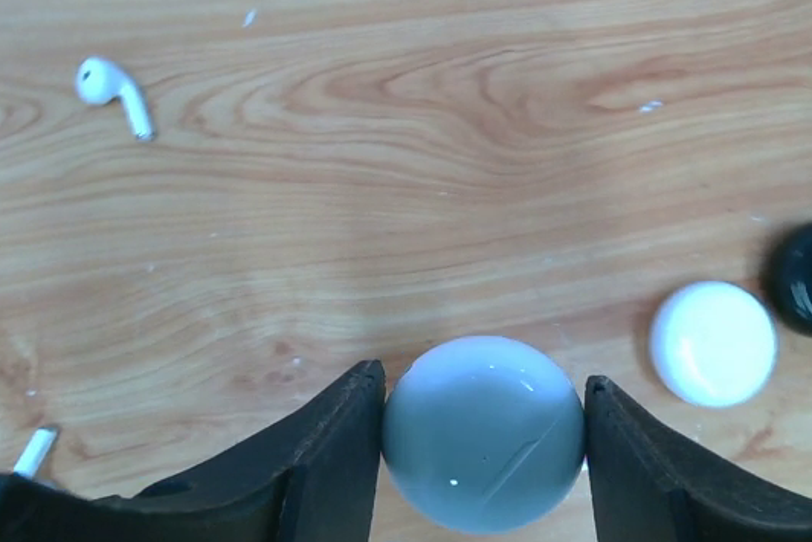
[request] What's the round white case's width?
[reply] 4.7 centimetres, roughly.
